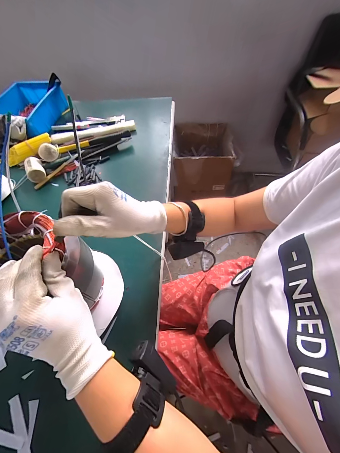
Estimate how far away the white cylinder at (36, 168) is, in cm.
56.2
